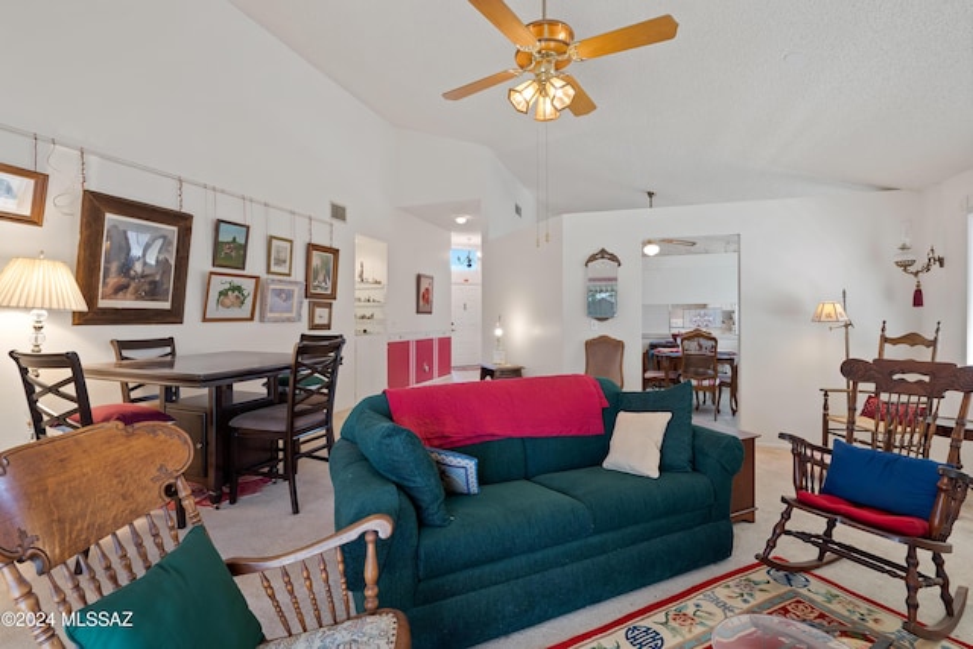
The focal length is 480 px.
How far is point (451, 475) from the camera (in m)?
2.104
